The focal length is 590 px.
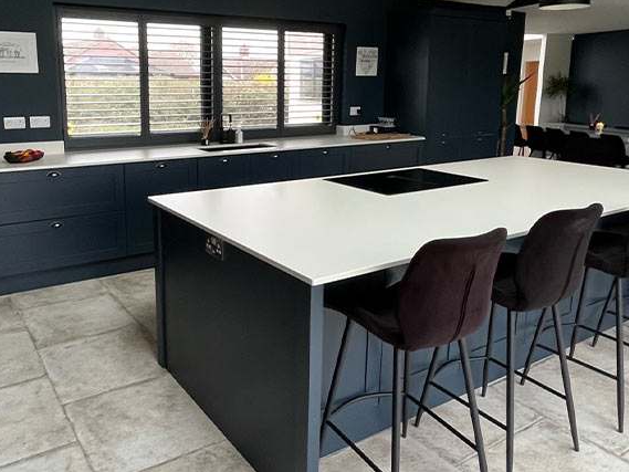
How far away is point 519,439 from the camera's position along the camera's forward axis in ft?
8.64

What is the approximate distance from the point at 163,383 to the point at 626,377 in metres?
2.40

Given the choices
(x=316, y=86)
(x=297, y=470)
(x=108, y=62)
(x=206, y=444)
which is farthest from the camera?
(x=316, y=86)

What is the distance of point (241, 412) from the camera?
2.40 m

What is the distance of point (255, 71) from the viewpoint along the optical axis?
18.8 ft

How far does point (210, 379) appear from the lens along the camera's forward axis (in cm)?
262

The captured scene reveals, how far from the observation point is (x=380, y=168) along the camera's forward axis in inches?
242

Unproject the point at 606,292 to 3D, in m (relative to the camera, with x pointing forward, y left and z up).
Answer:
(3.76, -1.74, -0.34)

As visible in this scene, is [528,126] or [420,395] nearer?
[420,395]

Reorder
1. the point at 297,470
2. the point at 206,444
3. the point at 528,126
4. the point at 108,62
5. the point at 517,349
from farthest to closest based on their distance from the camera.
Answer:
the point at 528,126
the point at 108,62
the point at 517,349
the point at 206,444
the point at 297,470

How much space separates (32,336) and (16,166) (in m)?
1.29

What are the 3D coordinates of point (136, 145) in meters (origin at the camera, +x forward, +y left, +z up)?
(5.07, 1.57, 0.80)

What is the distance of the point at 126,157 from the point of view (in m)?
4.47

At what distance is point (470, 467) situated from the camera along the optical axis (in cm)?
242

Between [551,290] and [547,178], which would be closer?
[551,290]

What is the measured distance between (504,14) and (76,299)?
5.87 m

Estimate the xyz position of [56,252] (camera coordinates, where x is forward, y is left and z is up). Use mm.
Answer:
(4201, 1908, -124)

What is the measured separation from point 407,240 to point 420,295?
1.38 feet

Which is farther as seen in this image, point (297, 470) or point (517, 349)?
point (517, 349)

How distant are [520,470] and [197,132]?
4055mm

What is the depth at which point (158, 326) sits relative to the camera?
3.06 meters

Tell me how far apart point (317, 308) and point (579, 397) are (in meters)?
1.76

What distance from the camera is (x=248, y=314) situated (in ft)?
7.49
